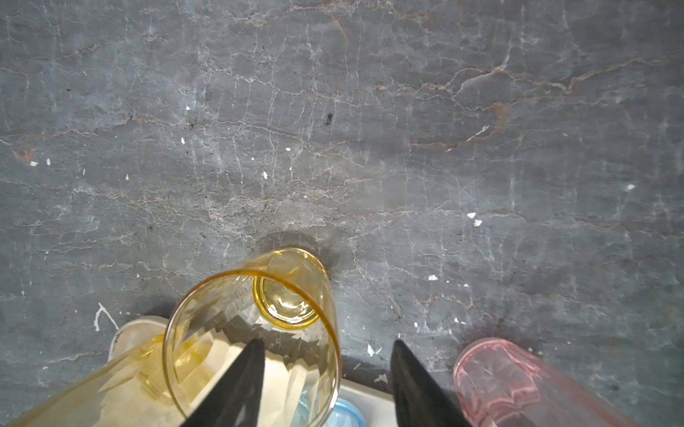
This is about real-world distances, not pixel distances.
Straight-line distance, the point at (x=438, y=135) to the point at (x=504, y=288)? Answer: approximately 12.2 cm
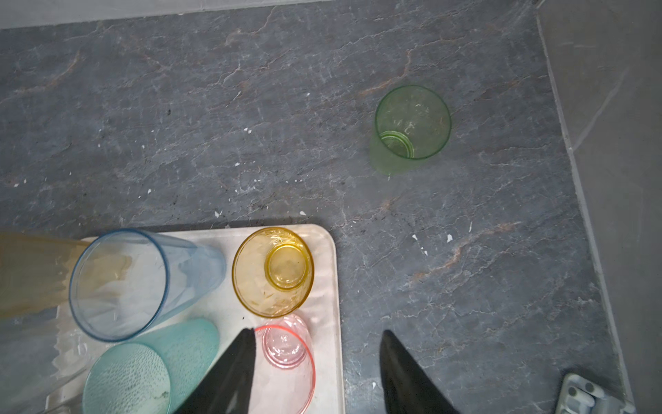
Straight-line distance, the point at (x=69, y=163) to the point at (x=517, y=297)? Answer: approximately 67.8 cm
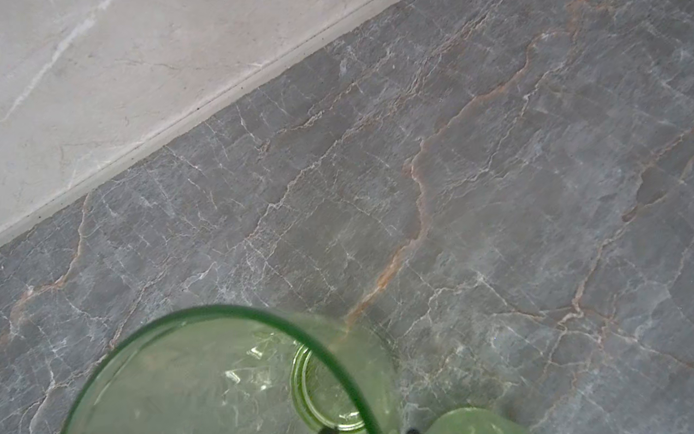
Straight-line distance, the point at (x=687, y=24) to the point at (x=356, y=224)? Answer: approximately 22.7 cm
